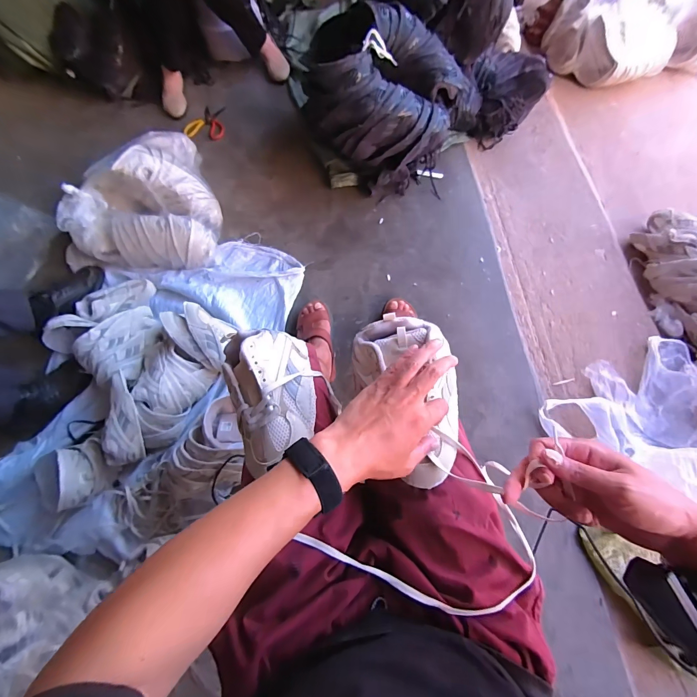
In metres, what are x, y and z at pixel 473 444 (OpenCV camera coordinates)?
(0.313, 0.241, 0.829)

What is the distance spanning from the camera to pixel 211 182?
43.74 inches

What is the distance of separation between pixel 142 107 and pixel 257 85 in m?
0.423

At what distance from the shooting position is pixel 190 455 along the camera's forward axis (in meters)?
0.743

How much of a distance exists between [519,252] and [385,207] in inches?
17.59

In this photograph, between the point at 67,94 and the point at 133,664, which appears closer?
the point at 133,664

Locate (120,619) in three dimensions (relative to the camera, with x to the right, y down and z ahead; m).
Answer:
(-0.145, 0.172, 0.211)

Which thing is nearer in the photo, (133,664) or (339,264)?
(133,664)

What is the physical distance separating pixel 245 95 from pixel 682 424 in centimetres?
170.0

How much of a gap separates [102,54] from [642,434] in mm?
2033

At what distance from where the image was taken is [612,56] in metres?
1.151

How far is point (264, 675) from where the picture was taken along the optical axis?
35.0 centimetres

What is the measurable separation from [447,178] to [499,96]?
274 mm

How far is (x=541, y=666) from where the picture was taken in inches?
14.02

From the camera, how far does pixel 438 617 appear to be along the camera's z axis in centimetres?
36.6

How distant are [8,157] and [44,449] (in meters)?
1.010

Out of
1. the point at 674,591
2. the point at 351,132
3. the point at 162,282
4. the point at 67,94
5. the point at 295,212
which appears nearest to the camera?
the point at 674,591

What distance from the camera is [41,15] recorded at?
115.5 centimetres

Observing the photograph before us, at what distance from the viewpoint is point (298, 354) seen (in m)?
0.456

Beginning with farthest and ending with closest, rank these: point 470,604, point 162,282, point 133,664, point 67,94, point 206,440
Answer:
point 67,94
point 162,282
point 206,440
point 470,604
point 133,664

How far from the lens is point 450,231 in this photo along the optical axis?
1054mm

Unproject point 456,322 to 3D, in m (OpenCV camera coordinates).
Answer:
(0.310, -0.075, 0.954)

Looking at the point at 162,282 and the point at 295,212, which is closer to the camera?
the point at 162,282
